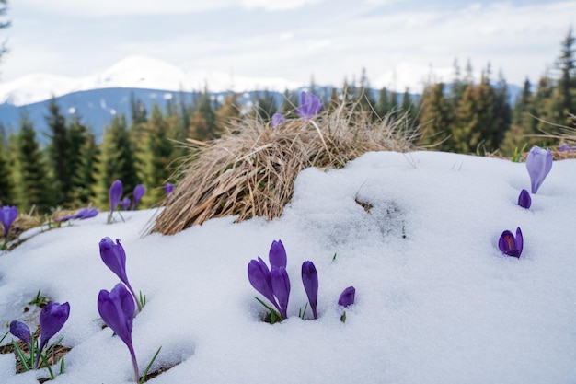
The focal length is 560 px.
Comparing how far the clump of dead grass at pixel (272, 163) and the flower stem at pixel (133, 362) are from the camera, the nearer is the flower stem.
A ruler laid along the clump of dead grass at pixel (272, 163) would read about 34.0 cm.
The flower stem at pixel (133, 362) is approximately 0.5 cm in width.
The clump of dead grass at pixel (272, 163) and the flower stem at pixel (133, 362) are 30.1 cm apart.
